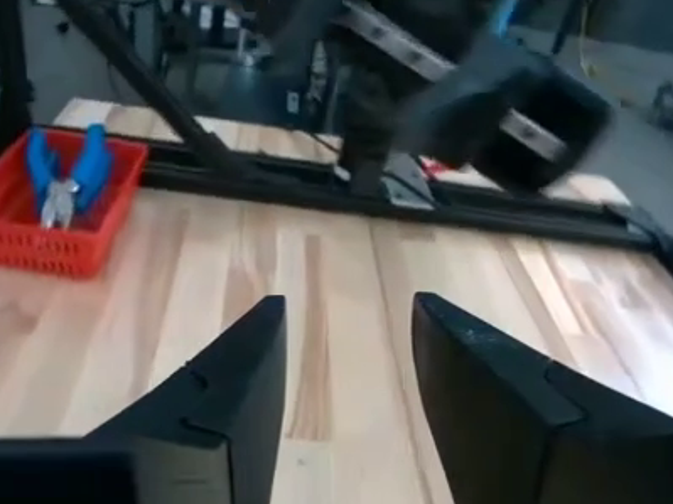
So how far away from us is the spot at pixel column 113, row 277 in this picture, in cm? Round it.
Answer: 45 centimetres
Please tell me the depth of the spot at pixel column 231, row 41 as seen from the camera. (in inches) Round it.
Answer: 114 inches
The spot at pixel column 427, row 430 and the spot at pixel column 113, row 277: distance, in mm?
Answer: 276 millimetres
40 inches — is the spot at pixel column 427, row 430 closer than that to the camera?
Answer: Yes
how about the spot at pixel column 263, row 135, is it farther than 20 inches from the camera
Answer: Yes
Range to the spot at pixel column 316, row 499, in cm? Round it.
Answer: 34 centimetres
